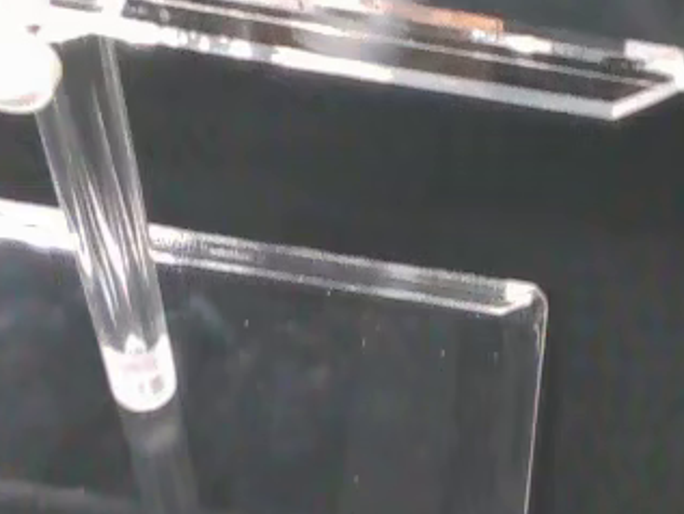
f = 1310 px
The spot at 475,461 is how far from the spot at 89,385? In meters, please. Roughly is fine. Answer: 0.10 meters
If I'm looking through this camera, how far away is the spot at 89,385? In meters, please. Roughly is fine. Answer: 0.34 meters
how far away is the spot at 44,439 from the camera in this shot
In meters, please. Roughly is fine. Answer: 0.33 meters
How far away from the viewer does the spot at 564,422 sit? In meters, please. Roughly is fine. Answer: 0.34 meters
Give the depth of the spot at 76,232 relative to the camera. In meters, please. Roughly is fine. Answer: 0.27 meters
